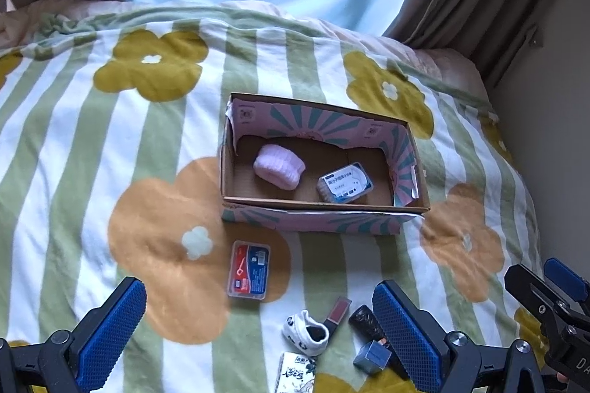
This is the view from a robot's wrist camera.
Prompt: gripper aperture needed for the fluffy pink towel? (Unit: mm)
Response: 76 mm

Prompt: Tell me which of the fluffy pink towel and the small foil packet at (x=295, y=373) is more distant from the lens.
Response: the fluffy pink towel

